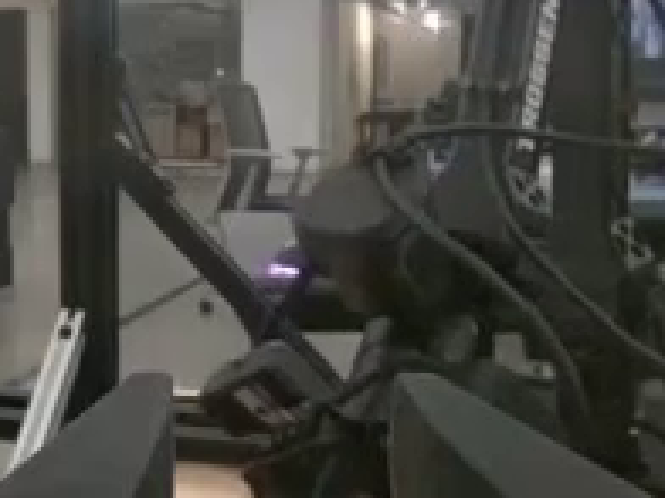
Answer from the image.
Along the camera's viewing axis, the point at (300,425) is 0.48 meters out.
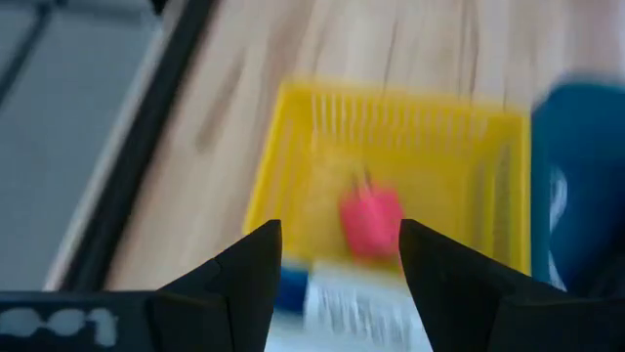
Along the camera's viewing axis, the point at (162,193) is 0.27 meters out.
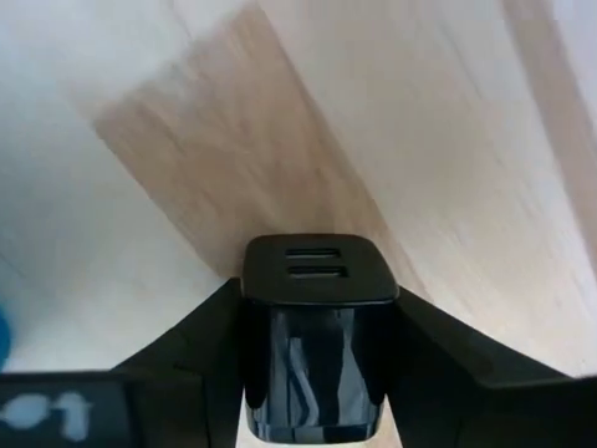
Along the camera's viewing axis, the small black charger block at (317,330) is 0.08 meters out.
